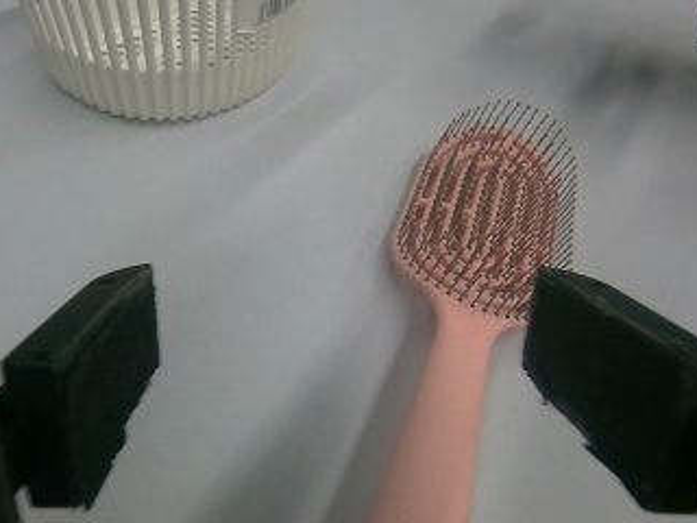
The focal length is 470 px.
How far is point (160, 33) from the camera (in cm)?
19.9
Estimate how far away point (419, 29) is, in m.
0.340
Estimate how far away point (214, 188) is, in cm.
22.4
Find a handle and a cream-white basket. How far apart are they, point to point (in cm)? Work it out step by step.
Handle: pixel (423, 493), depth ≈ 13.1 cm
Cream-white basket: pixel (214, 51), depth ≈ 21.6 cm
Offset across the image ≈ 17.7 cm
Depth offset = 21.6 - 13.1 = 8.5 cm
Distance = √(offset across the image² + depth offset²) = √(17.7² + 8.5²) = 19.6 cm
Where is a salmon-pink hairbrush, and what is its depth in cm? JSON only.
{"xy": [484, 223], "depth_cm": 21.7}
